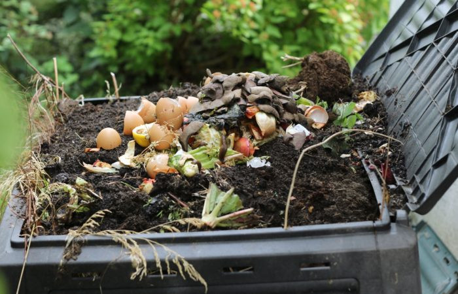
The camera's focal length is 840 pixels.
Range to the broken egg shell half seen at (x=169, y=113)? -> Maybe 145 cm.
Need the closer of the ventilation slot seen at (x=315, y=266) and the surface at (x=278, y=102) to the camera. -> The ventilation slot seen at (x=315, y=266), by the look of it.
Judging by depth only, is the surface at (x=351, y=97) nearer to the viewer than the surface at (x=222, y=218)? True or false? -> False.
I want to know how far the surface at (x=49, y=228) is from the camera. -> Depth: 124 cm.
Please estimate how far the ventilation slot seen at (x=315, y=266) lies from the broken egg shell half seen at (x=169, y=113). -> Best guess: 43 cm.
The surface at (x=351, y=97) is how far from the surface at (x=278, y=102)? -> It comes to 25 cm.
